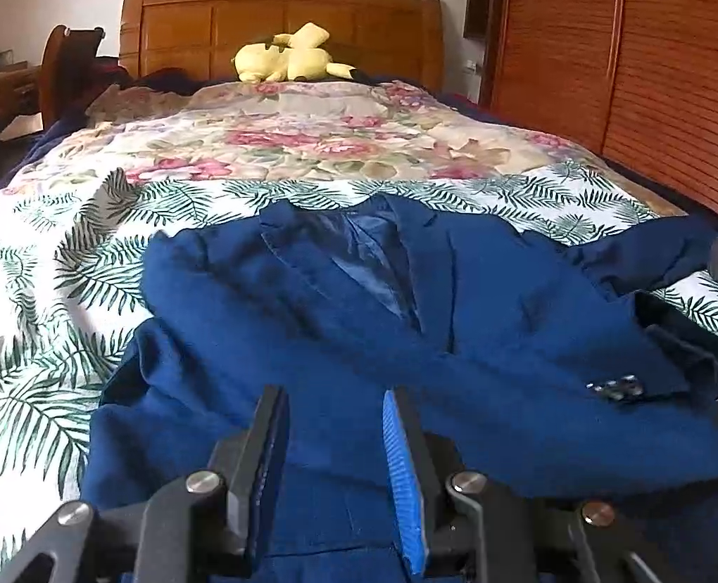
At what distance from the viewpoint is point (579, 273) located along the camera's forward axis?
1.378ft

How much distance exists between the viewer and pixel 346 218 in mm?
550

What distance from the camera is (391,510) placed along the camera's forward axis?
19.4cm

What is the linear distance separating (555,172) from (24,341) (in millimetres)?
876

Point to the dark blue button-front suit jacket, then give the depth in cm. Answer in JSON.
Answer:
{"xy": [343, 314], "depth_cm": 37.4}

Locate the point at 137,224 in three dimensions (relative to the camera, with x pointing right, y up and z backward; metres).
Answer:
(-0.285, 0.087, -0.501)

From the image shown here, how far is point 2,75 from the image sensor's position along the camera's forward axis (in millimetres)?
1102

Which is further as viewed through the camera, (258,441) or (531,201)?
(531,201)

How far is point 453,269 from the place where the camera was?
46.1 cm

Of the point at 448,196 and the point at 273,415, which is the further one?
the point at 448,196

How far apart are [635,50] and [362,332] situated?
113.4cm

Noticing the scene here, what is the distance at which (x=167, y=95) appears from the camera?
1.333 meters

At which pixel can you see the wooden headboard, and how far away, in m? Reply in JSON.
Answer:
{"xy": [283, 26], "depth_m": 1.582}

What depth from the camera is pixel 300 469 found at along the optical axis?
21.3 centimetres

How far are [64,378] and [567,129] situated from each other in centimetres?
143.1

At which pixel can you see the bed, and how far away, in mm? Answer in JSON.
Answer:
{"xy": [12, 272], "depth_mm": 362}

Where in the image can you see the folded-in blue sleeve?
(575,385)

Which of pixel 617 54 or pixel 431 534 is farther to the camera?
pixel 617 54

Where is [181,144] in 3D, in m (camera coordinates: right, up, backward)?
(-0.404, 0.339, -0.892)

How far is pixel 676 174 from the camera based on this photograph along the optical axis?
2.685 feet

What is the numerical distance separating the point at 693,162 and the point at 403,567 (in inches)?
41.96
